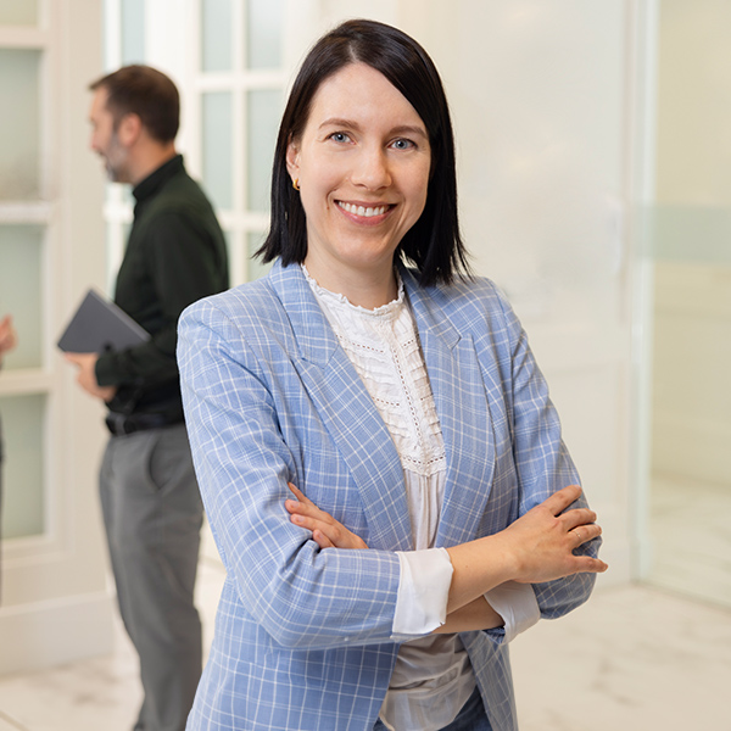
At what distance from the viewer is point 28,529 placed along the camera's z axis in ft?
10.6

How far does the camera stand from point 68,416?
3.20 meters

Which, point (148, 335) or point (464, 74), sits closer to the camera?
point (148, 335)

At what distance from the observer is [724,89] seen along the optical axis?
11.6 ft

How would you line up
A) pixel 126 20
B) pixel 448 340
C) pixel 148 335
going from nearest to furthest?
pixel 448 340
pixel 148 335
pixel 126 20

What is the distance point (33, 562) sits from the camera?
317 cm

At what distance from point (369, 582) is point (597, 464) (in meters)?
2.89

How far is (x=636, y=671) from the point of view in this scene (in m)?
3.15

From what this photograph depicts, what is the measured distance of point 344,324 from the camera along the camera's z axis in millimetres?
1340

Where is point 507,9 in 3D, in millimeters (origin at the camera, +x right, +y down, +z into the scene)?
(484, -1215, 3457)

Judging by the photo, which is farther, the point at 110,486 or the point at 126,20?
the point at 126,20

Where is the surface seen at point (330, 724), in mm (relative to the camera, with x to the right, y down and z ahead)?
(-41, 419, 1184)

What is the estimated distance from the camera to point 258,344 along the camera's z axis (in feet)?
3.97

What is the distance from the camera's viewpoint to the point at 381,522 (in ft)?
3.92

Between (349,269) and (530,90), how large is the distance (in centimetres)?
241

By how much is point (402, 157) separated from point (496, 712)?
719 mm

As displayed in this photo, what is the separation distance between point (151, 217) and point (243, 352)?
1.39 m

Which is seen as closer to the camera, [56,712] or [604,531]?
[56,712]

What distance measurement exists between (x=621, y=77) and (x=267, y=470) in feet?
9.96

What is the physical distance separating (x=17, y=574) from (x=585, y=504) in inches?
90.5

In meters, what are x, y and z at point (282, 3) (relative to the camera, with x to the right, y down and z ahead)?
(-0.31, -1.34, 3.75)

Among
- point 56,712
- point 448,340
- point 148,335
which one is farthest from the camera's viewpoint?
point 56,712

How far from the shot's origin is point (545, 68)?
11.7 feet
